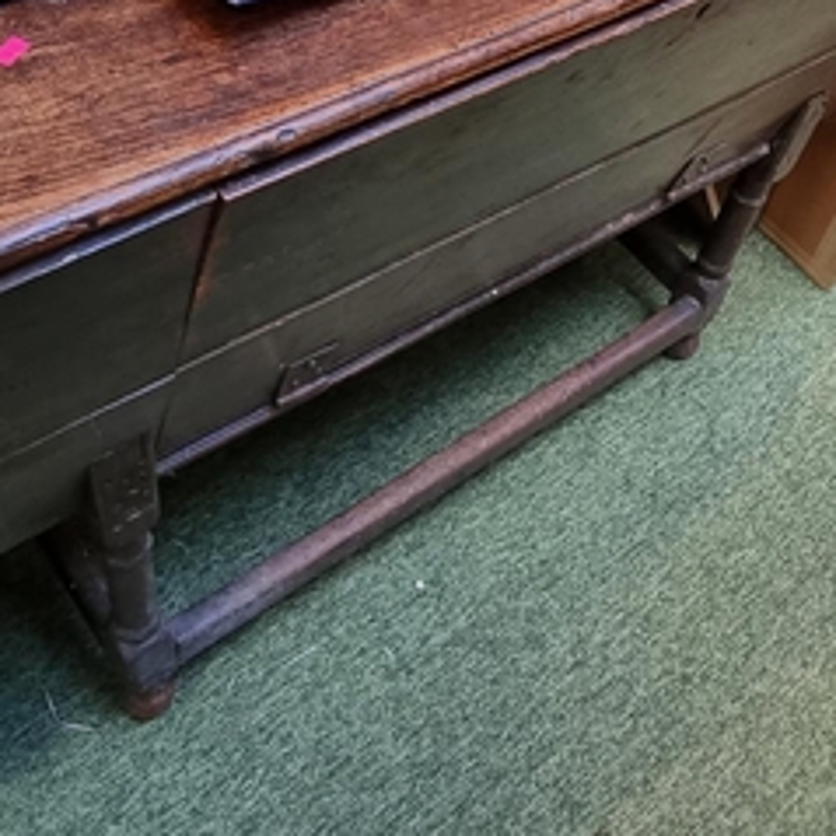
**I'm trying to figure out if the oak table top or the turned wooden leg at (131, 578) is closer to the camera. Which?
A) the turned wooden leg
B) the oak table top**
B)

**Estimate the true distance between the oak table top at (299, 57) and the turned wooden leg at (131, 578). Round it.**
2 feet.

